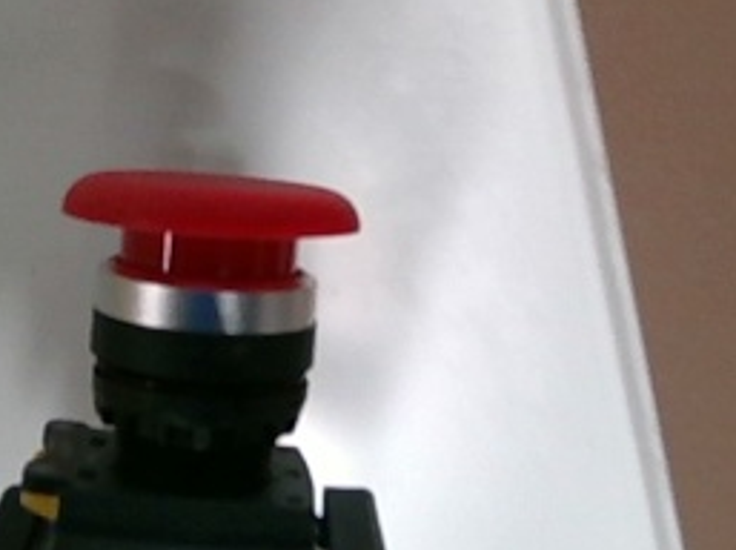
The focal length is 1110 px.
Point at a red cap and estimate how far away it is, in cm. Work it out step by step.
Position in the image: (219, 233)
Endpoints: (208, 288), (213, 176)
Size in the image = √((213 - 208)² + (288 - 176)²) = 112 px
Real size ≈ 1.5 cm
Distance from the camera = focal length × real size / size in the image = 1110 × 1.5 / 112 = 14.9 cm
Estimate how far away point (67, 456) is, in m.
0.139
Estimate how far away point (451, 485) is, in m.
0.223
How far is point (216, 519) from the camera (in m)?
0.128
